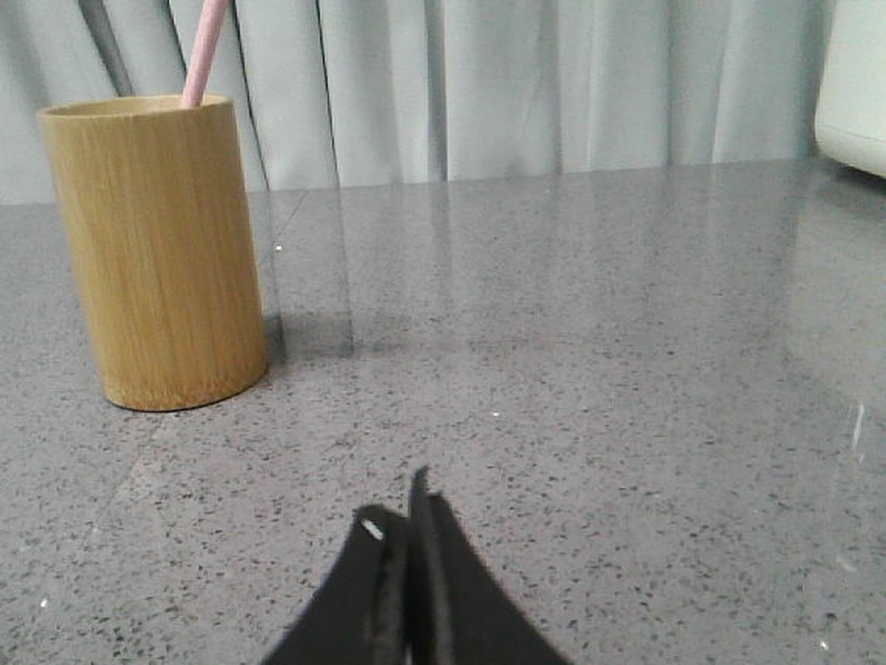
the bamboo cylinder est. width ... 7.6 centimeters
